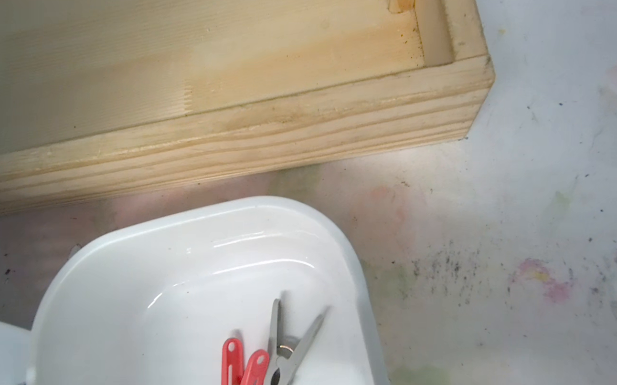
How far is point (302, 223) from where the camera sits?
0.156 metres

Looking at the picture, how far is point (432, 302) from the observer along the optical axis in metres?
0.187

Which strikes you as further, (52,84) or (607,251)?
(52,84)

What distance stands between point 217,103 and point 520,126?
0.676 feet

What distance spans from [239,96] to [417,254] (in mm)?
164

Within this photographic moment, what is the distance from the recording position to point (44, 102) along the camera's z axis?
27.9 cm

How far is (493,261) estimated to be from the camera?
7.52 inches

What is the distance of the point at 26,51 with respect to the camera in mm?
303

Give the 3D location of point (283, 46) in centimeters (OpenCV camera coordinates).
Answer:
(-2.0, -10.2, 25.7)

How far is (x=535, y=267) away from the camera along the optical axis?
0.188m

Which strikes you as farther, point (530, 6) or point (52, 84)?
point (52, 84)

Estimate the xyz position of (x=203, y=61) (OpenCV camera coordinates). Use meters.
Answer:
(-0.085, -0.096, 0.265)

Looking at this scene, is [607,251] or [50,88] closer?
[607,251]

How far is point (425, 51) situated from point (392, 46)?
0.025m

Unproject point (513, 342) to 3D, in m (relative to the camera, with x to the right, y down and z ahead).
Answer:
(0.112, 0.078, 0.176)

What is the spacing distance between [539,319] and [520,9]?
193 mm

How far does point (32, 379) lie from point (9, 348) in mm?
17

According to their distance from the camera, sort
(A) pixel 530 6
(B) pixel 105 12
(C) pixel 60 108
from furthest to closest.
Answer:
(B) pixel 105 12, (C) pixel 60 108, (A) pixel 530 6

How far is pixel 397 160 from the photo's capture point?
0.218m

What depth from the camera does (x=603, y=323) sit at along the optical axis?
176 mm

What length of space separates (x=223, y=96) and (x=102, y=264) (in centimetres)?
14.2

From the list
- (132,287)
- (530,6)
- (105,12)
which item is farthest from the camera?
(105,12)

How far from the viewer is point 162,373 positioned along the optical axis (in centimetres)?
18.7
